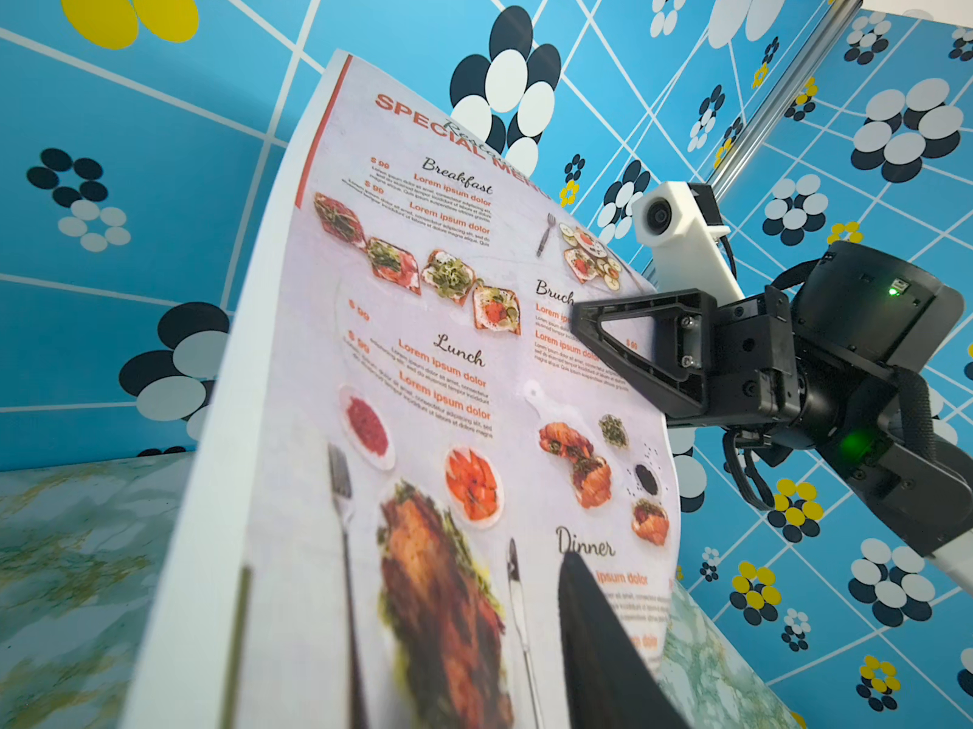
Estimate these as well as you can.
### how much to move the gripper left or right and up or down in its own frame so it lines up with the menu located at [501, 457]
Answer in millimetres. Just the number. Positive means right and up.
[6, -21]

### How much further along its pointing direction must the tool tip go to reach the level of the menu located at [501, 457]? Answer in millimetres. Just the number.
61

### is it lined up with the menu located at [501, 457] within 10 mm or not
no

